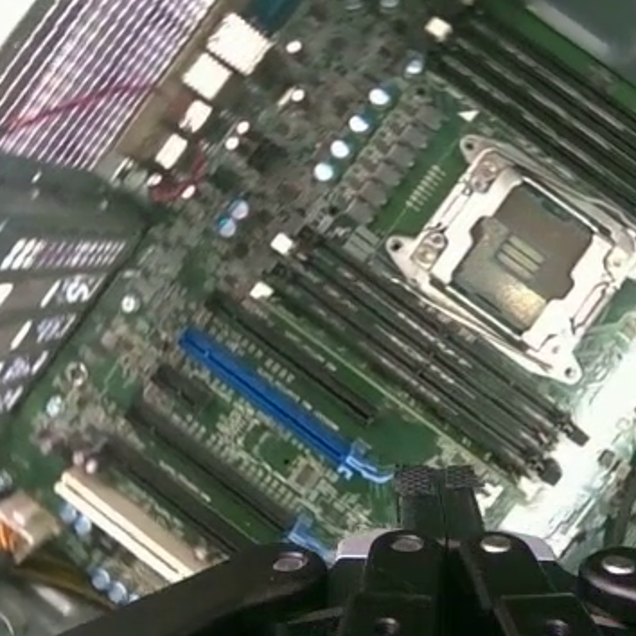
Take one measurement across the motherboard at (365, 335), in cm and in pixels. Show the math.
Real size ~ 25.4 cm
Endpoints: (144, 168), (606, 517)
Apparent size = sqrt((606 - 144)**2 + (517 - 168)**2) = 579 px
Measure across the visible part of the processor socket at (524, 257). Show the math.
Real size ~ 8.3 cm
Endpoints: (446, 200), (600, 312)
Apparent size = sqrt((600 - 446)**2 + (312 - 200)**2) = 190 px
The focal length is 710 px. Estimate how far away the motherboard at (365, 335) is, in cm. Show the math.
Depth = focal length * real size / apparent size = 710 * 25.4 / 579 = 31.1 cm
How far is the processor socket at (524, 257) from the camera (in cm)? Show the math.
Depth = focal length * real size / apparent size = 710 * 8.3 / 190 = 31.0 cm
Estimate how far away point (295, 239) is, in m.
0.30
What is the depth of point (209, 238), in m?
0.32
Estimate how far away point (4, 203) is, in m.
0.22
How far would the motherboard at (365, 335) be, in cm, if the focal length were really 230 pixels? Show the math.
Depth = focal length * real size / apparent size = 230 * 25.4 / 579 = 10.1 cm
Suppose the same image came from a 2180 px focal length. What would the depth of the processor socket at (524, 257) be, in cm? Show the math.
Depth = focal length * real size / apparent size = 2180 * 8.3 / 190 = 95.2 cm
